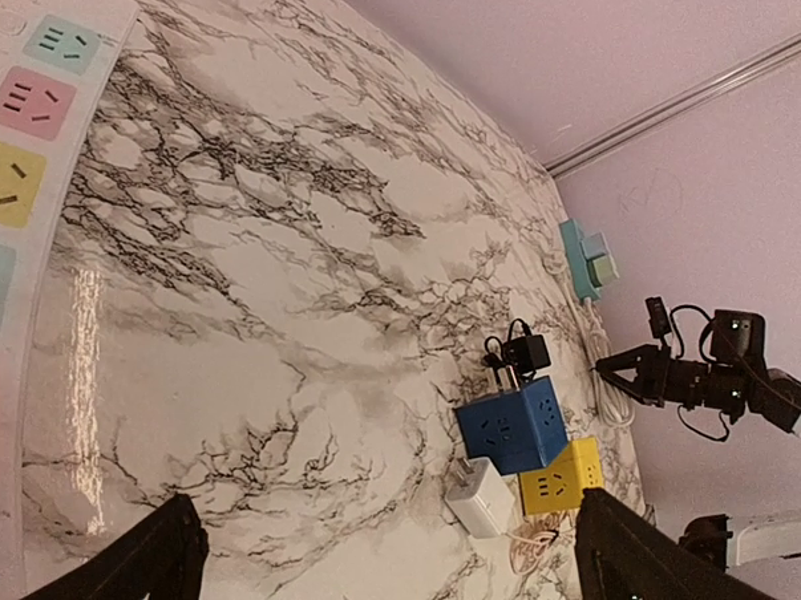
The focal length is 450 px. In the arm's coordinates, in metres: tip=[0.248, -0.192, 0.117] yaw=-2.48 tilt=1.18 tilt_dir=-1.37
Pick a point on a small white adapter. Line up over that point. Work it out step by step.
Small white adapter: at (480, 499)
Spot straight below the gripper: (191, 515)
Gap right in the image ~ 0.177 m
Gap up in the image ~ 0.018 m
Image right, in the arm's axes = (cos(yaw), sin(yaw)) = (cos(-2.48), sin(-2.48)) = (-0.789, -0.614)
Image up, in the arm's axes = (-sin(yaw), cos(yaw)) = (0.614, -0.789)
Move = gap right * image right + gap up * image up = 0.177 * (-0.789, -0.614) + 0.018 * (0.614, -0.789) = (-0.129, -0.123) m
New position = tip + move = (0.248, -0.192) + (-0.129, -0.123) = (0.119, -0.315) m
Length of the move = sqrt((-0.129)**2 + (-0.123)**2) = 0.178 m
Lined up before the move (within 0.02 m)? 0.178 >= 0.02, so no
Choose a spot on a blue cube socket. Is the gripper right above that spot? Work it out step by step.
Blue cube socket: at (516, 428)
Spot straight below the gripper: (191, 515)
Gap right in the image ~ 0.201 m
Gap up in the image ~ 0.066 m
Image right, in the arm's axes = (cos(yaw), sin(yaw)) = (cos(-2.48), sin(-2.48)) = (-0.789, -0.614)
Image up, in the arm's axes = (-sin(yaw), cos(yaw)) = (0.614, -0.789)
Move = gap right * image right + gap up * image up = 0.201 * (-0.789, -0.614) + 0.066 * (0.614, -0.789) = (-0.118, -0.175) m
New position = tip + move = (0.248, -0.192) + (-0.118, -0.175) = (0.130, -0.367) m
Length of the move = sqrt((-0.118)**2 + (-0.175)**2) = 0.211 m
Lined up (within 0.02 m)? 0.211 >= 0.02, so no
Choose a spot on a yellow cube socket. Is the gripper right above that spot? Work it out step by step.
Yellow cube socket: at (554, 487)
Spot straight below the gripper: (191, 515)
Gap right in the image ~ 0.286 m
Gap up in the image ~ 0.027 m
Image right, in the arm's axes = (cos(yaw), sin(yaw)) = (cos(-2.48), sin(-2.48)) = (-0.789, -0.614)
Image up, in the arm's axes = (-sin(yaw), cos(yaw)) = (0.614, -0.789)
Move = gap right * image right + gap up * image up = 0.286 * (-0.789, -0.614) + 0.027 * (0.614, -0.789) = (-0.209, -0.197) m
New position = tip + move = (0.248, -0.192) + (-0.209, -0.197) = (0.039, -0.389) m
Length of the move = sqrt((-0.209)**2 + (-0.197)**2) = 0.287 m
Lined up (within 0.02 m)? 0.287 >= 0.02, so no
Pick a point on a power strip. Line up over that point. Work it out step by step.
Power strip: at (32, 63)
Spot straight below the gripper: (191, 515)
Gap right in the image ~ -0.137 m
Gap up in the image ~ 0.155 m
Image right, in the arm's axes = (cos(yaw), sin(yaw)) = (cos(-2.48), sin(-2.48)) = (-0.789, -0.614)
Image up, in the arm's axes = (-sin(yaw), cos(yaw)) = (0.614, -0.789)
Move = gap right * image right + gap up * image up = -0.137 * (-0.789, -0.614) + 0.155 * (0.614, -0.789) = (0.203, -0.038) m
New position = tip + move = (0.248, -0.192) + (0.203, -0.038) = (0.451, -0.230) m
Length of the move = sqrt(0.203**2 + (-0.038)**2) = 0.207 m
Lined up before the move (within 0.02 m)? 0.207 >= 0.02, so no
